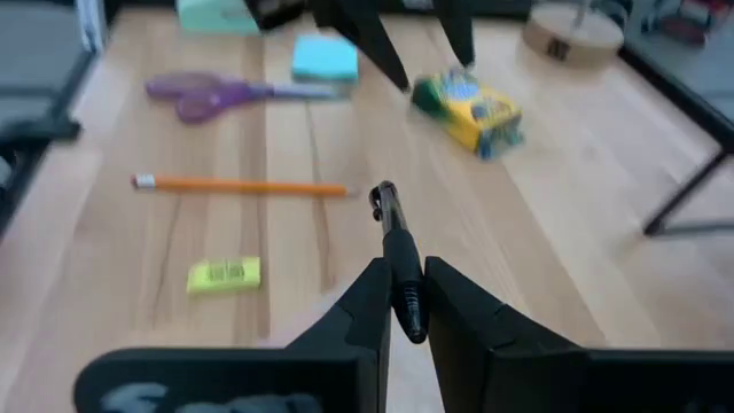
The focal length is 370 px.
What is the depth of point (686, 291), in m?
0.299
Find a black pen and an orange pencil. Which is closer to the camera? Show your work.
Black pen: pixel (398, 244), depth ≈ 11.8 cm
Orange pencil: pixel (146, 181), depth ≈ 30.3 cm
Comparison: 11.8 < 30.3
Closer to the camera: black pen
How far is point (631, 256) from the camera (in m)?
0.317
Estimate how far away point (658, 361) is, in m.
0.035
